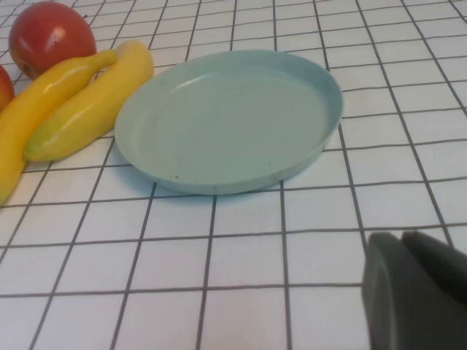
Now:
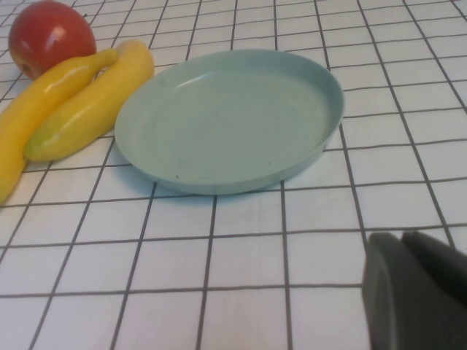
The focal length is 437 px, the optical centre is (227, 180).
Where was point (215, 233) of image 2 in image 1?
[215, 233]
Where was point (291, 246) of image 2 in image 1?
[290, 245]
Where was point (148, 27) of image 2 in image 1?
[148, 27]
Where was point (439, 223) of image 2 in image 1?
[438, 223]
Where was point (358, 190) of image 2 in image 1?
[357, 190]
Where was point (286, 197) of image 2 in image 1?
[285, 197]
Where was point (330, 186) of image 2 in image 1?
[330, 186]
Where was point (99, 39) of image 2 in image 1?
[99, 40]
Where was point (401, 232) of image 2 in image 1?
[401, 231]
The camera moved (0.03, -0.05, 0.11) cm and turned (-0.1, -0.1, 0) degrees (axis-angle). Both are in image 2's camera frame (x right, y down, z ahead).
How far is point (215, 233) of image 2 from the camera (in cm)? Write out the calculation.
Same point in image 1: (215, 233)
Lens distortion: small
With the camera's turn undone = (215, 233) rotated by (0.1, 0.1, 0) degrees = (216, 232)
Parallax in x = 216 - 215 = 1 px, too small to triangulate
Estimated depth ≈ 29.1 cm
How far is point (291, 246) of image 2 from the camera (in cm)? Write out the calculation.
Same point in image 1: (290, 245)
Lens distortion: small
With the camera's turn undone = (290, 245) rotated by (0.1, 0.1, 0) degrees = (291, 244)
Parallax in y = 244 - 246 = -2 px, too small to triangulate
Estimated depth ≈ 27.6 cm
